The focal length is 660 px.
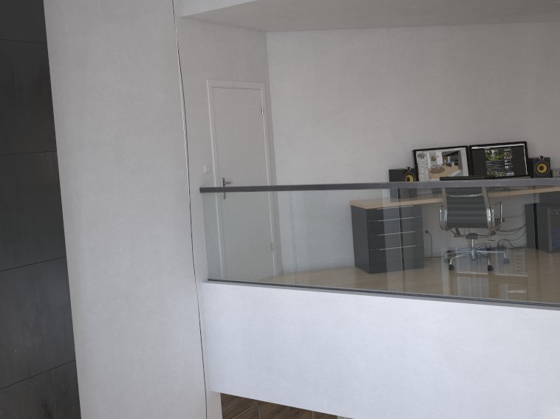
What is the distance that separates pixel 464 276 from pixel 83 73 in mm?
3314

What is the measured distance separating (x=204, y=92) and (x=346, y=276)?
2272 millimetres

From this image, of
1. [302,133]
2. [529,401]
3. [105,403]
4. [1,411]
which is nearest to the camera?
[1,411]

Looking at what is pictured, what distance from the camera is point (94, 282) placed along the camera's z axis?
17.0 feet

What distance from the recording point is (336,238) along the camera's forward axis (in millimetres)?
5501

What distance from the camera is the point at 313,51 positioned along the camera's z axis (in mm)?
7281

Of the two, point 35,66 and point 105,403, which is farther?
point 105,403

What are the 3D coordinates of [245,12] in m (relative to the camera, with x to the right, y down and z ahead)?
(-0.32, -1.83, 5.99)

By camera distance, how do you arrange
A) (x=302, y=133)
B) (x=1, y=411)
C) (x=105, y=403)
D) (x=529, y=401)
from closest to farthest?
(x=1, y=411), (x=529, y=401), (x=105, y=403), (x=302, y=133)

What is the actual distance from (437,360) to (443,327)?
26 centimetres

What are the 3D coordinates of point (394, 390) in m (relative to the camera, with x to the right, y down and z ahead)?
(0.91, 1.44, 5.27)

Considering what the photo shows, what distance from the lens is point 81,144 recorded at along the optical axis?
5.07m

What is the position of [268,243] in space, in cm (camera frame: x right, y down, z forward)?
(-10, 30, 589)

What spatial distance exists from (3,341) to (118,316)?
1.29 meters

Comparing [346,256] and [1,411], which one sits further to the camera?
[346,256]

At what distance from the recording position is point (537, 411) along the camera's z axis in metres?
4.67

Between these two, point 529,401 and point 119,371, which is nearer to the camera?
point 529,401

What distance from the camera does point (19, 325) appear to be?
4271 mm

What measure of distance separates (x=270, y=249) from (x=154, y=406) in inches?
66.3

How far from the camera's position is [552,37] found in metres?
7.85

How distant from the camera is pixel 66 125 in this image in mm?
4943

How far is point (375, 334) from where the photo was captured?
209 inches

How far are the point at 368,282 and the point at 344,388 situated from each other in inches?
36.3
